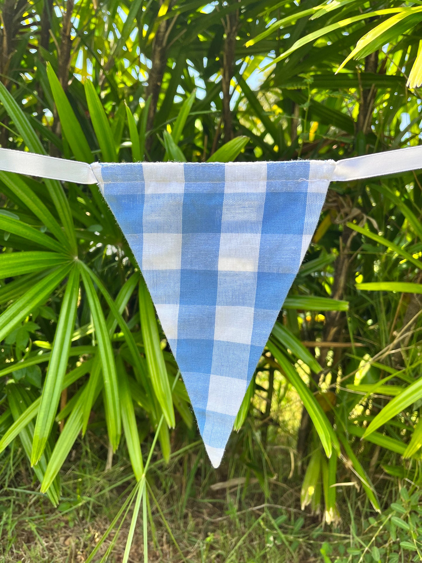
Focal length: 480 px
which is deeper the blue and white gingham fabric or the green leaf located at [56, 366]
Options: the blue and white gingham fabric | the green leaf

the green leaf

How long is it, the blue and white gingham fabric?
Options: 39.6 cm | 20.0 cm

20.0 cm

